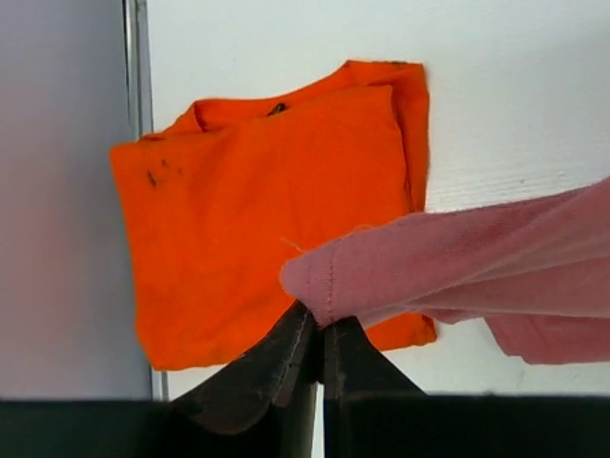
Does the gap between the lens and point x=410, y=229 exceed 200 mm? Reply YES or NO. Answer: NO
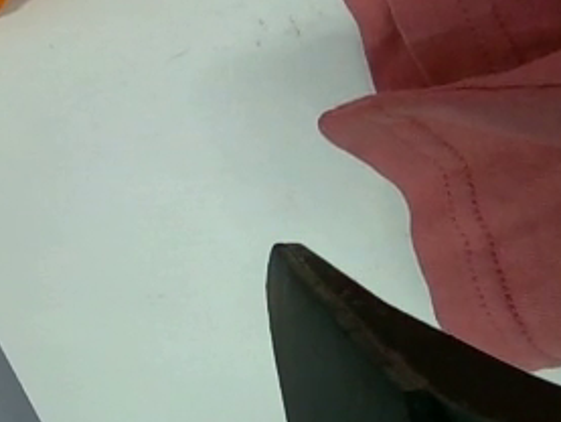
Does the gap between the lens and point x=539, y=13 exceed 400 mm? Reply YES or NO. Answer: NO
